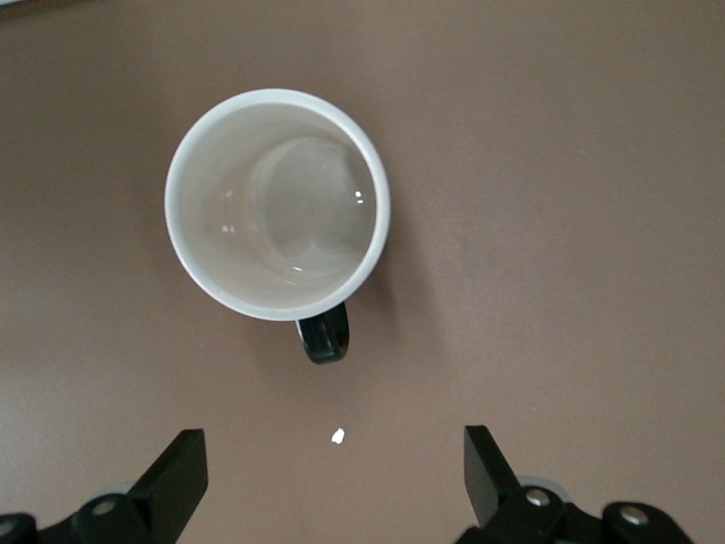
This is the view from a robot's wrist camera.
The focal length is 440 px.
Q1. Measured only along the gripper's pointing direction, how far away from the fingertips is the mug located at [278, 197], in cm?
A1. Approx. 11.7cm.

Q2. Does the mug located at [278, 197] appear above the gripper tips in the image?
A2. Yes.

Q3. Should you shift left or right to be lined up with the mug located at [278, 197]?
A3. Left.

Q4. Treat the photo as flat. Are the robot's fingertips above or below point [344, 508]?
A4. Above.

